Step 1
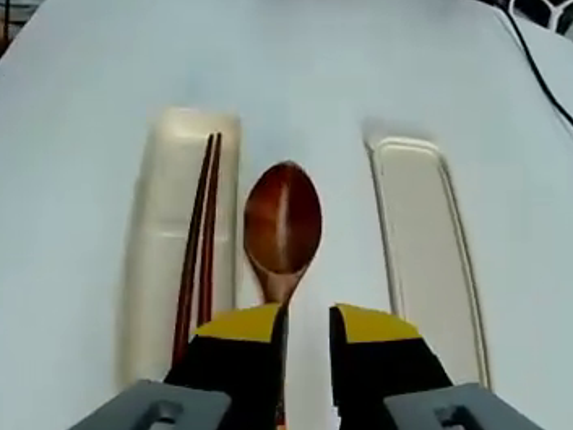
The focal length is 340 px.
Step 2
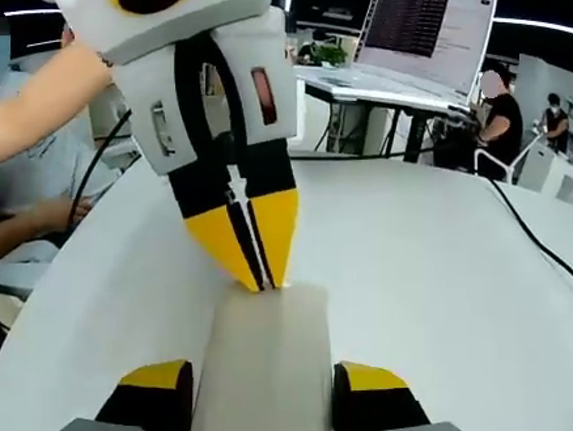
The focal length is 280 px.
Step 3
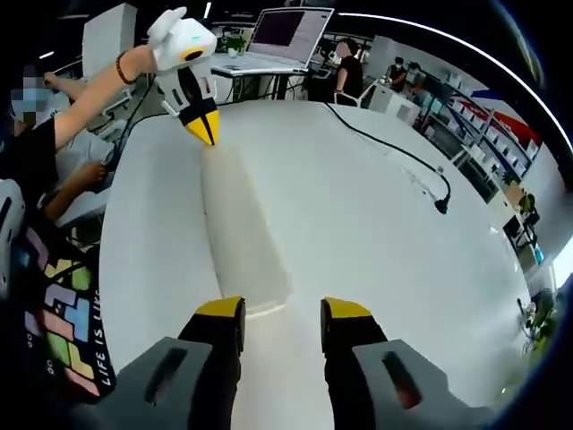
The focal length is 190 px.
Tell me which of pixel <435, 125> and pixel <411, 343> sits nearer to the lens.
pixel <411, 343>
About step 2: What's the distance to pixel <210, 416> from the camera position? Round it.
8cm
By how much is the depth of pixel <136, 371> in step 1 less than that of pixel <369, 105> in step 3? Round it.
247cm
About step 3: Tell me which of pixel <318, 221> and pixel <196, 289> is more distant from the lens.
pixel <318, 221>
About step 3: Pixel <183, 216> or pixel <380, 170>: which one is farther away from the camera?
pixel <380, 170>
